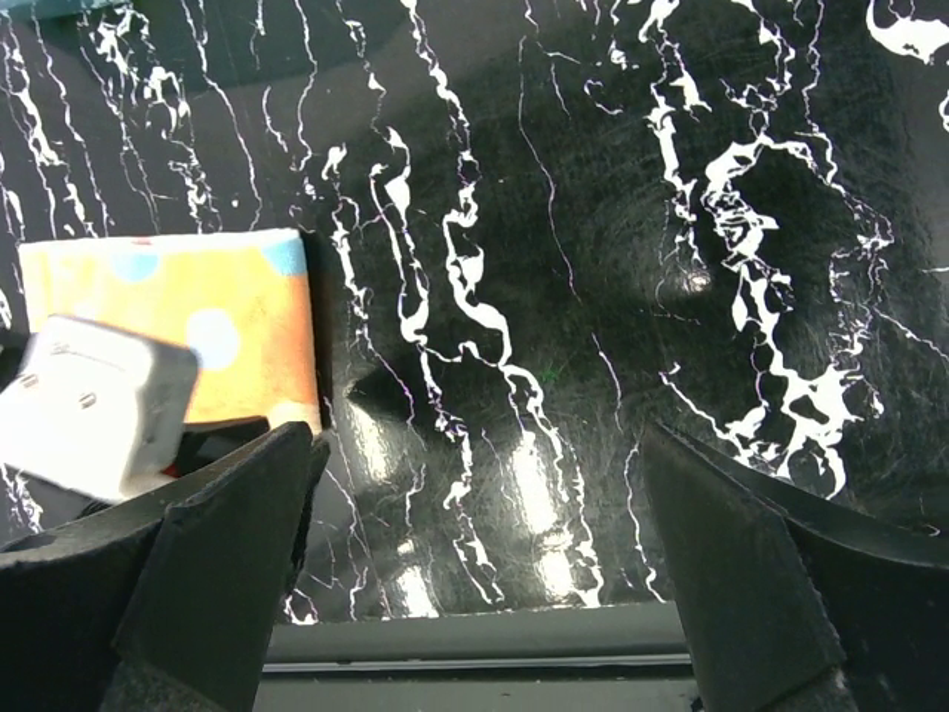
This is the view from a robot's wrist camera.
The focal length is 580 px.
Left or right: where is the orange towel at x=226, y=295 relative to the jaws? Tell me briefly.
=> From what I can see, left.
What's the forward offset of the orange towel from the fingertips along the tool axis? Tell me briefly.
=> 187 millimetres more.
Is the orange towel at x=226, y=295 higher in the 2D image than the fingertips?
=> Yes.
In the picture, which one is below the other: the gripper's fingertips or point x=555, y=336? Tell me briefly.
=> In the picture, the gripper's fingertips are below point x=555, y=336.
